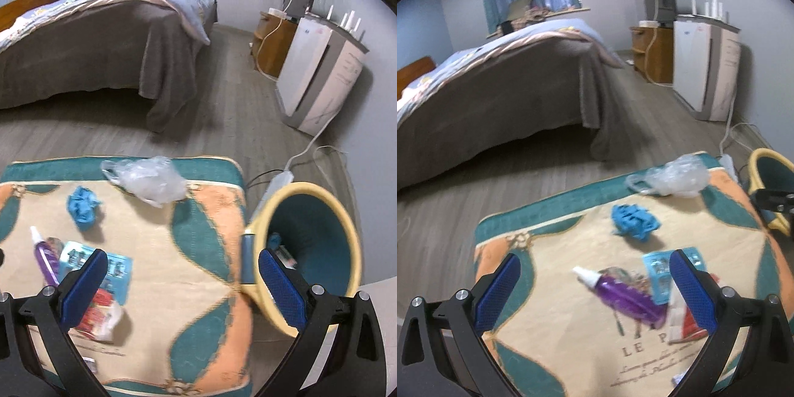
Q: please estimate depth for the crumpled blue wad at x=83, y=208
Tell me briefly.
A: Its depth is about 218 millimetres.
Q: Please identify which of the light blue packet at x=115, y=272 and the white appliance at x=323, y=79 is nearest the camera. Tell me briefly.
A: The light blue packet, it seems.
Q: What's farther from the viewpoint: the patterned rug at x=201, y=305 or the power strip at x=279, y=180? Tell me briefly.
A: Farther: the power strip
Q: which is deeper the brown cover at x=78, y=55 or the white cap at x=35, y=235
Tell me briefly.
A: The brown cover, by depth.
